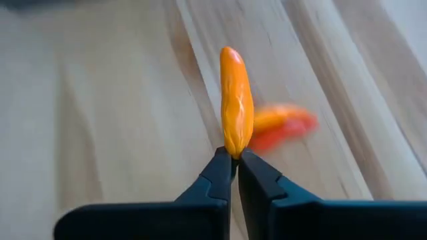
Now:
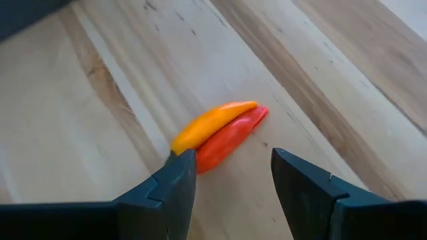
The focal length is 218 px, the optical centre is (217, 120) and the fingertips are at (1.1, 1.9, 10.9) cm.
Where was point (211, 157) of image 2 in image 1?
[266, 144]
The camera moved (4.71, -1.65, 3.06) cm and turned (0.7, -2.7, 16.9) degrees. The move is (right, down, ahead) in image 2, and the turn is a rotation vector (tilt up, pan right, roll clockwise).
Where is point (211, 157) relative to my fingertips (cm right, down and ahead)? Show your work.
Match in image 1: (266, 144)
Lens distortion: small
Without the rotation = (266, 144) rotated by (-0.7, 2.7, -16.9) degrees = (282, 130)
Disparity in x = 282 - 211 = 71 px
Pixels from centre = 282 - 217 = 65 px
Depth = (focal length × move right - pixels from centre × move ahead) / disparity = (218 × 4.71 - 65 × 3.06) / 71 = (1026.78 - 198.9) / 71 = 827.88 / 71 = 11.7 cm
Right of the camera = (x - centre x) × depth / focal length = (211 - 217) × 11.7 / 218 = -0.3 cm
Down from the camera = (y - centre y) × depth / focal length = (157 - 120) × 11.7 / 218 = 2.0 cm
Offset = (right, down, depth) - fingertips = (-0.3, 2.0, 11.7) - (1.1, 1.9, 10.9) = (-1.4, 0.1, 0.8) cm
Between the fingers? maybe
